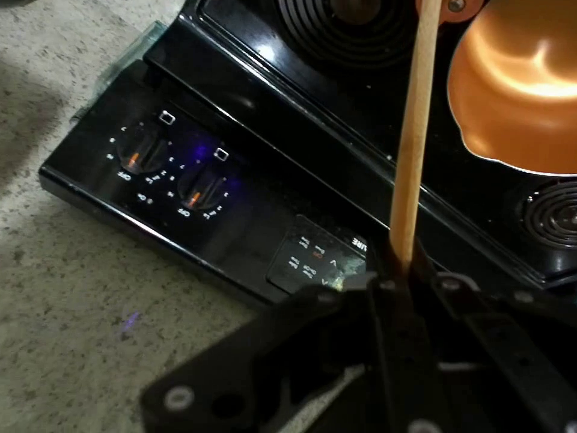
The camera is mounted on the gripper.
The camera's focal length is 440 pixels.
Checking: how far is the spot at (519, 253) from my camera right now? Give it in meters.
~0.746 m
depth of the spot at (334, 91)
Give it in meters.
~0.612 m
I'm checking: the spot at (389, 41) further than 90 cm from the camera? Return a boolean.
false
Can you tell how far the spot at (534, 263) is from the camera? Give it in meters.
~0.758 m
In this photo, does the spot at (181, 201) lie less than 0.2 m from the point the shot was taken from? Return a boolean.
false
